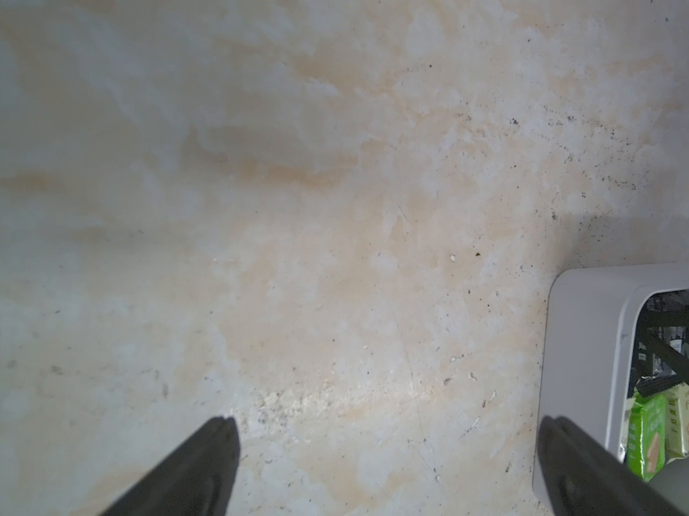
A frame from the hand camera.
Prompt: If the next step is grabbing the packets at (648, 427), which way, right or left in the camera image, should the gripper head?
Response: Right.

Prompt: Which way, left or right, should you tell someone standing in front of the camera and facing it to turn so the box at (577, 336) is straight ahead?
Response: Left.

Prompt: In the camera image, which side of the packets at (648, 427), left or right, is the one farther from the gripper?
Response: Right.

